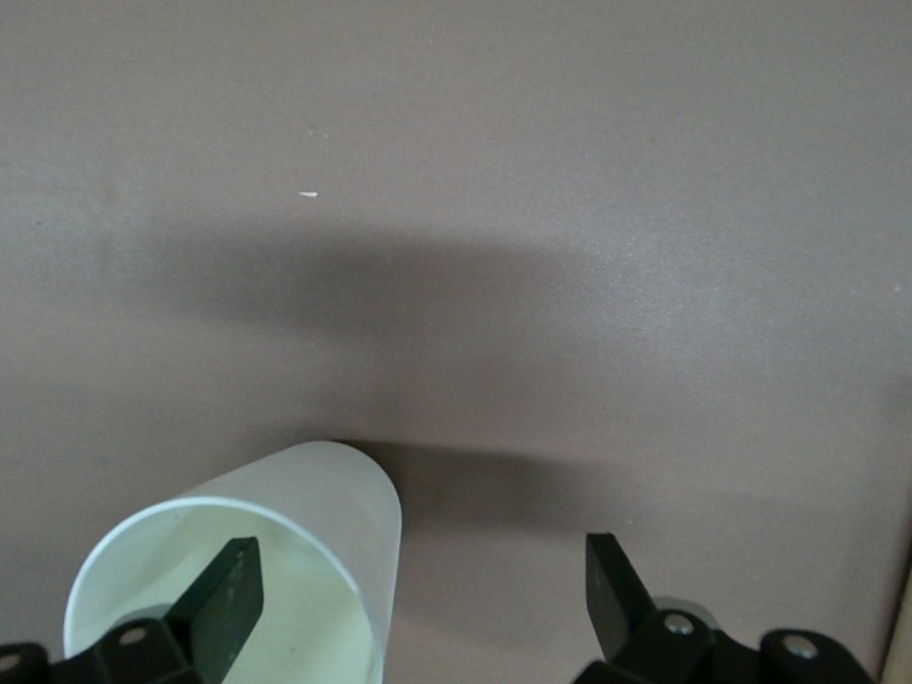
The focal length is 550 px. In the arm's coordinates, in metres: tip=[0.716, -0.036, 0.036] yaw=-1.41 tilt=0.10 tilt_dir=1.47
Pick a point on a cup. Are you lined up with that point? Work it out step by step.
Cup: pixel (307, 536)
Going straight down, the gripper lands at: (437, 499)
Gap right in the image ≈ -0.019 m
Gap up in the image ≈ 0.021 m, ignoring height (the point only appears below the landing spot because of the viewpoint)
Image right, in the arm's axes = (cos(yaw), sin(yaw)) = (cos(-1.41), sin(-1.41)) = (0.160, -0.987)
Image up, in the arm's axes = (-sin(yaw), cos(yaw)) = (0.987, 0.160)
Move = gap right × image right + gap up × image up = -0.019 × (0.160, -0.987) + 0.021 × (0.987, 0.160) = (0.018, 0.022) m
New position = tip + move = (0.716, -0.036) + (0.018, 0.022) = (0.734, -0.014) m
Distance to move = √(0.018² + 0.022²) = 0.028 m
Lined up (within 0.02 m)? 0.028 ≥ 0.02, so no
